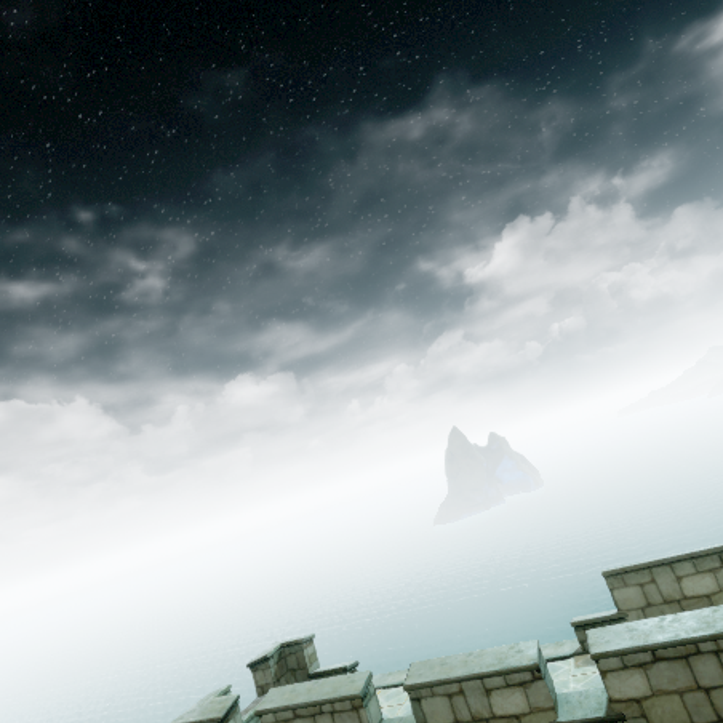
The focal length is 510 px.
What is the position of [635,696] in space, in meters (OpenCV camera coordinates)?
(3.81, 4.68, 7.41)

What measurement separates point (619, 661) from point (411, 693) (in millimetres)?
3241

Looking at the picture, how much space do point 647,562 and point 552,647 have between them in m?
2.81

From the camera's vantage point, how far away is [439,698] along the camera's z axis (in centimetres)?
837

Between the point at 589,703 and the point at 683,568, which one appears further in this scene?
the point at 683,568

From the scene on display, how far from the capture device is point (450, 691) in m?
8.31

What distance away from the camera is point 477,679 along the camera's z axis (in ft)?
26.7

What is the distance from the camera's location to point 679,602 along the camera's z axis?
10.2m

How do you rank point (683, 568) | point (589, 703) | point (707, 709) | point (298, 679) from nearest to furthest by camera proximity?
point (707, 709), point (589, 703), point (683, 568), point (298, 679)

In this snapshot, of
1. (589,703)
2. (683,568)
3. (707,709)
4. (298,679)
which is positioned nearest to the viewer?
(707,709)

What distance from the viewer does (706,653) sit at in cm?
716

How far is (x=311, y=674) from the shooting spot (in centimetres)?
1278

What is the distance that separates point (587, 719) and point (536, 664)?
90cm

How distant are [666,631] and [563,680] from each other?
128 inches

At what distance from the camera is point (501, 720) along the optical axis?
8.00m

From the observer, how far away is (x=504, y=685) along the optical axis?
8.04 metres

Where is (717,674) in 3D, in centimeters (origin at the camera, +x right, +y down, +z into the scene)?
(472, 416, 709)

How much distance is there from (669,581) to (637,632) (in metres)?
3.26

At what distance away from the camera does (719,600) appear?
9.97m

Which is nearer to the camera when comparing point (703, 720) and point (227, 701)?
point (703, 720)

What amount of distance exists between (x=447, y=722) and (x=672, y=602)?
5.16 meters

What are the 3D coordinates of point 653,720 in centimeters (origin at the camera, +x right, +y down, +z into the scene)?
(399, 493, 731)
